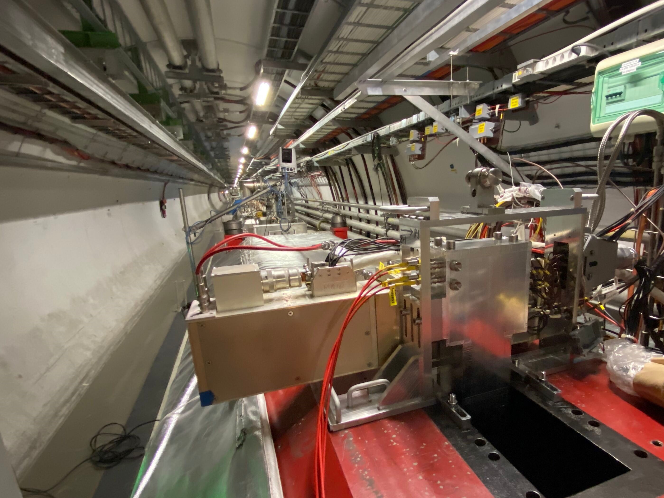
width of the clear plastic bag at pixel (625, 362)?
(A) 0.13m (B) 0.19m
(A) 0.13m

Tell me the distance between the clear plastic bag at pixel (625, 362) and the black cable on floor at pixel (105, 451).
(A) 1.86m (B) 4.06m (C) 0.39m (D) 0.85m
(A) 1.86m

